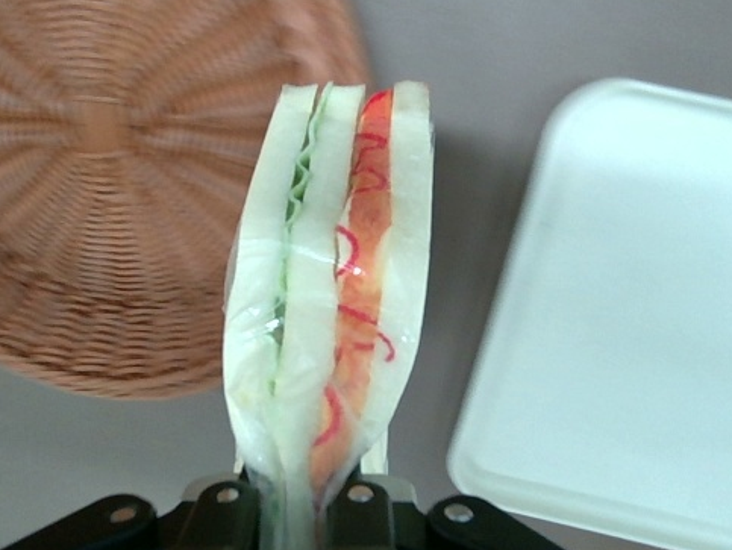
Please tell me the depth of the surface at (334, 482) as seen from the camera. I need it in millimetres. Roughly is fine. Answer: Roughly 121 mm.
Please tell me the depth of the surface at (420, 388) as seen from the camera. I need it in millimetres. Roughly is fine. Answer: Roughly 369 mm.
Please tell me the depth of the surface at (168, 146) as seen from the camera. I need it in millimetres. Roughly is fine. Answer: Roughly 314 mm.
